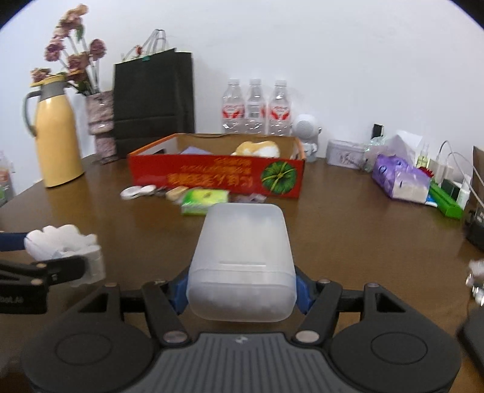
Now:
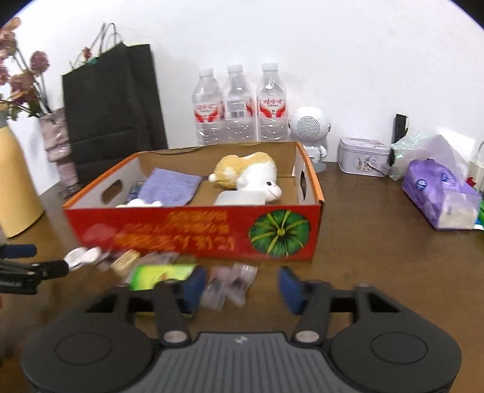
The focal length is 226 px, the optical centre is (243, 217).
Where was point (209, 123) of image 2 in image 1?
[232, 119]
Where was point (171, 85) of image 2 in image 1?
[204, 88]
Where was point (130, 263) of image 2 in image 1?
[181, 191]
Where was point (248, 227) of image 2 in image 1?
[261, 171]
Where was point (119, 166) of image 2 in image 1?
[164, 139]
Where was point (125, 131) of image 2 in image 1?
[168, 117]
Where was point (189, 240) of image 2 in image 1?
[224, 178]
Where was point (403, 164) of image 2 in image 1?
[372, 157]
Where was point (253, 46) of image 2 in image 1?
[270, 66]
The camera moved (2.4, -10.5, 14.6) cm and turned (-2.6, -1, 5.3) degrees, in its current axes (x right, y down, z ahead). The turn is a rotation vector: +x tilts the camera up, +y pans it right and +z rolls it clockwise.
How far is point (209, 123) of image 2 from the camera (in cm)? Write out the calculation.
Match in image 1: (232, 119)
Lens distortion: too large to triangulate
Depth by eye ≈ 44.4 cm
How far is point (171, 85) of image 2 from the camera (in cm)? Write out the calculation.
Match in image 1: (204, 88)
Lens distortion: too large to triangulate
Depth by eye ≈ 45.6 cm
